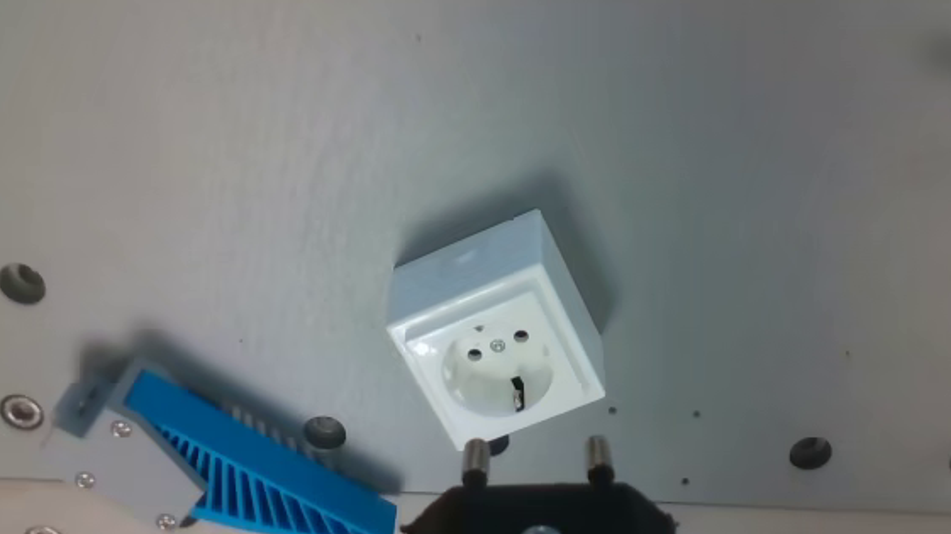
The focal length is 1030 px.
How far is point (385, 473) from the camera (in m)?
0.452
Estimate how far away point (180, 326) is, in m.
0.415
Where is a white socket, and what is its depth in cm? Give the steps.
Location: (492, 331)
Opposite edges: (456, 242), (532, 424)
Span in the image = √((532 - 456)² + (424 - 242)²) = 197 px
Actual span ≈ 7.4 cm
Distance = focal length × actual span / span in the image = 1030 × 7.4 / 197 = 38.7 cm
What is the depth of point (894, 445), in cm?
44.8
